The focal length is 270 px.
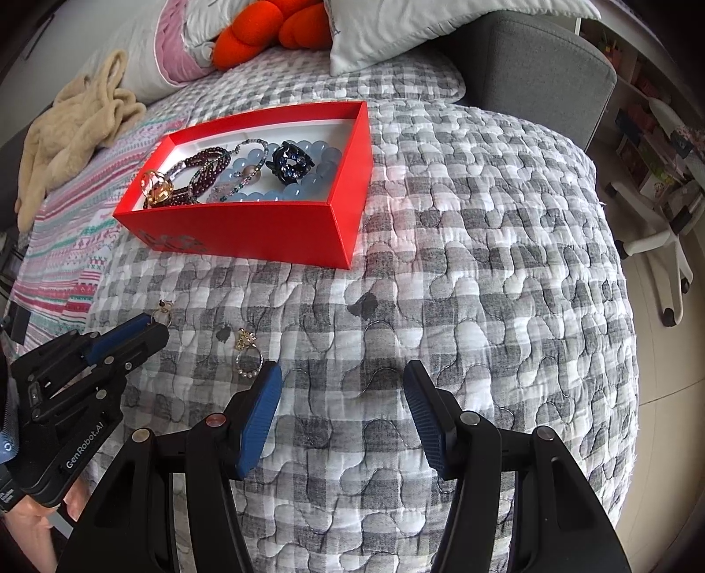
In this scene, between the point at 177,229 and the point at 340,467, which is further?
the point at 177,229

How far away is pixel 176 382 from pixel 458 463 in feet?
0.53

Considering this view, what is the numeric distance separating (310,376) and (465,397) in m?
0.08

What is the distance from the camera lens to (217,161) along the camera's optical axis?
0.540 feet

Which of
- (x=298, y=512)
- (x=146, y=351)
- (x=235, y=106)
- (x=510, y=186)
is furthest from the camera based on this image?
(x=235, y=106)

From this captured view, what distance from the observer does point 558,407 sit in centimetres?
10.6

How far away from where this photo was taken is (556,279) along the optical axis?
0.440ft

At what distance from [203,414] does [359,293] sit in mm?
117

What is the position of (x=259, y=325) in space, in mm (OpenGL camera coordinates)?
(-49, -16, -152)

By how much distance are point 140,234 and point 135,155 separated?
1.417ft

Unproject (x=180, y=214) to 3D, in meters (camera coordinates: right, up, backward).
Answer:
(-0.095, 0.048, -0.130)

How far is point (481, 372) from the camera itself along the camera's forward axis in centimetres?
12.3

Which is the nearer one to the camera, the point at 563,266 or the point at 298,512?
the point at 298,512

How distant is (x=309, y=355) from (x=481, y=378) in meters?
0.09

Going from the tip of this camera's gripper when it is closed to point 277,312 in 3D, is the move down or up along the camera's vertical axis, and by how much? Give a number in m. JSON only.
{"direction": "up", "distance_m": 0.028}

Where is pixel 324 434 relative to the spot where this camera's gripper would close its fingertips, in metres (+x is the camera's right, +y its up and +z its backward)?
(-0.011, -0.031, 0.007)

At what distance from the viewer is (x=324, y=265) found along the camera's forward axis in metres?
0.16

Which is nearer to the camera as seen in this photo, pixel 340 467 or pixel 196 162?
pixel 340 467

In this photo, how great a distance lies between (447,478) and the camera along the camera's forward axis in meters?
0.06

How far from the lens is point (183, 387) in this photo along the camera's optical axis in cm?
14.1

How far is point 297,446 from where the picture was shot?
4.77 inches

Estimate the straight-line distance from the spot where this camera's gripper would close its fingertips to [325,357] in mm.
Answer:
16

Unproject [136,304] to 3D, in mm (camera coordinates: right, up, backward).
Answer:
(-170, -6, -174)

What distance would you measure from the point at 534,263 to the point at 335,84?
1.102 ft

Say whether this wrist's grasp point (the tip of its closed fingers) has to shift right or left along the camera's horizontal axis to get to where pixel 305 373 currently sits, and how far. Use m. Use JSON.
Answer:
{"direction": "left", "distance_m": 0.022}

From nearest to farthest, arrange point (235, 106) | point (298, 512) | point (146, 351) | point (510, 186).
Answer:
point (298, 512), point (146, 351), point (510, 186), point (235, 106)

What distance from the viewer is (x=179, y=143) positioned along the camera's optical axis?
18.1 cm
